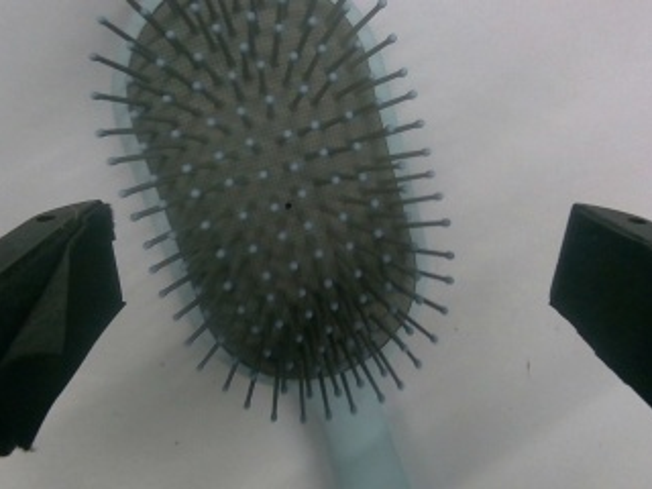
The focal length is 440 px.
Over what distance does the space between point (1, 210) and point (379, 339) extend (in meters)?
0.115

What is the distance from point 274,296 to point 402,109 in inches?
2.68

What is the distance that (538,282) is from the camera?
0.498 ft

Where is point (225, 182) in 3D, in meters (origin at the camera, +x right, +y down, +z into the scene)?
(-0.024, -0.015, 0.106)

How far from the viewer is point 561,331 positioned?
6.19 inches

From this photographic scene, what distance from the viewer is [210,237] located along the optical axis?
0.109 meters

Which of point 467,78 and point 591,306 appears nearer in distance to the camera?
point 591,306

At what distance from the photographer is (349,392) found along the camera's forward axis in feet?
0.445

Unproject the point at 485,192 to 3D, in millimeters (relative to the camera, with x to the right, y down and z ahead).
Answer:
(51, -17, 142)

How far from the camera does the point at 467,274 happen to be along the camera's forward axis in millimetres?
148

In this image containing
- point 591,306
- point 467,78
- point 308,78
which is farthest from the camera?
point 467,78

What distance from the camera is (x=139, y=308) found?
13.5 centimetres

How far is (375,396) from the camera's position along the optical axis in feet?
0.482

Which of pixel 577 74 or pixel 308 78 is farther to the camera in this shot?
pixel 577 74

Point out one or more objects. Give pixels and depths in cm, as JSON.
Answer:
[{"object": "hairbrush", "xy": [276, 204], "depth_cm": 10.8}]

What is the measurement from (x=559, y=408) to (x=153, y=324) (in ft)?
0.481

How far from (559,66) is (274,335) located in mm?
118

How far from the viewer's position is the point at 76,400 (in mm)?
139
